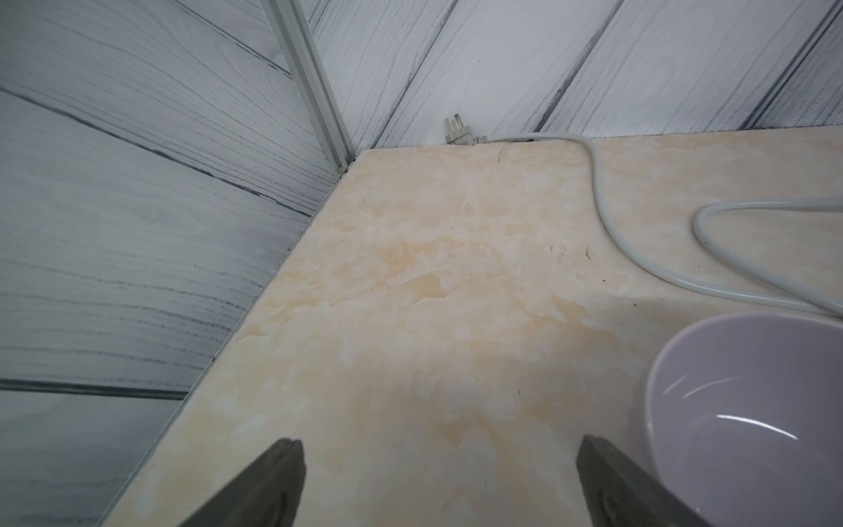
In the left-right direction, the lilac bowl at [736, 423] is displaced from the claw by 151 millimetres to the right.
The fingertips would draw level with the lilac bowl after a forward move of 34 millimetres.
